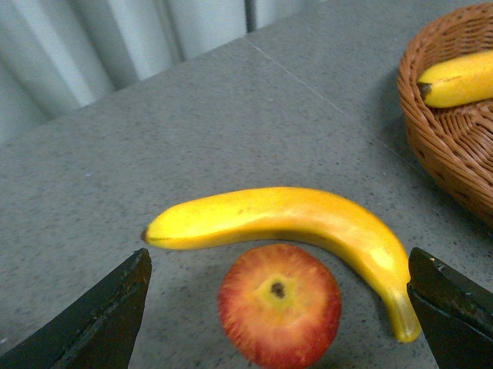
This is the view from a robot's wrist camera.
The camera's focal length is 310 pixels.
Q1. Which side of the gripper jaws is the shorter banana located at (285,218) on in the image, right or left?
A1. right

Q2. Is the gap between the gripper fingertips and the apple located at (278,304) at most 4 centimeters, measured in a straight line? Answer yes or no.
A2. No

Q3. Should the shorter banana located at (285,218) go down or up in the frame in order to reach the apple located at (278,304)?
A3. down

